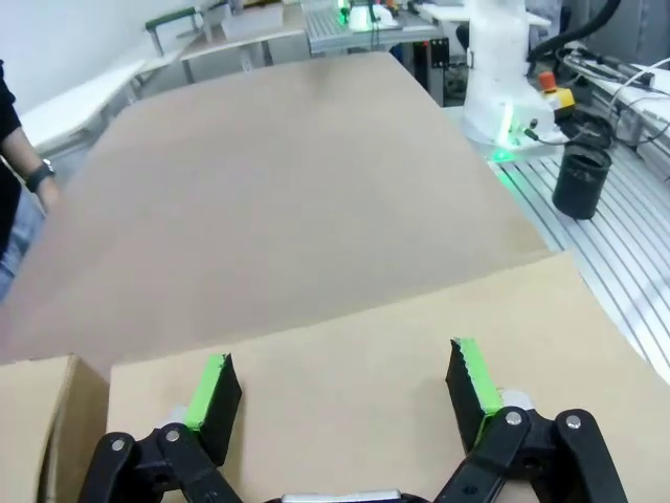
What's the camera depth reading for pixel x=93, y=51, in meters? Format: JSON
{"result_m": 2.034}
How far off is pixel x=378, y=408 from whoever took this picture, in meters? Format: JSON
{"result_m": 0.138}
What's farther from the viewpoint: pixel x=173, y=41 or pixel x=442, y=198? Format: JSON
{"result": "pixel x=173, y=41"}
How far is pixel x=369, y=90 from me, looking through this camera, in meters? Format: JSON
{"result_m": 0.566}
